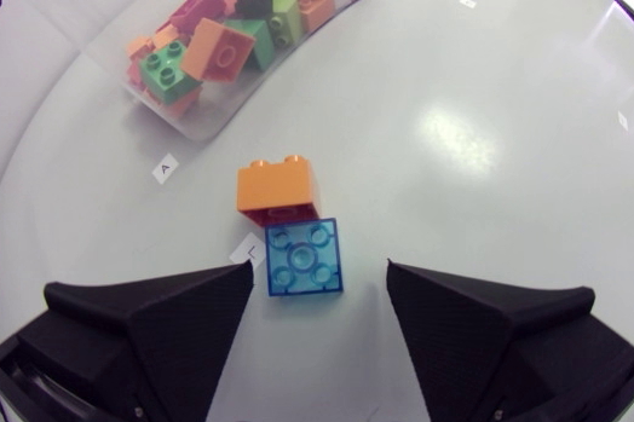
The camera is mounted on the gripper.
Operator: What displacement of the translucent blue four-stud brick at (x=304, y=258), in camera-frame left/right, up/down and forward/back, would make it coincide with the orange two-stud brick at (x=276, y=192)? In centimetres, please.
Robot: left 1.1 centimeters / up 2.7 centimeters / back 0.3 centimeters
Operator: Given a 1 centimeter finger opening, is the translucent blue four-stud brick at (x=304, y=258) too wide? Write 1 for yes and 0 for no.
Robot: 1
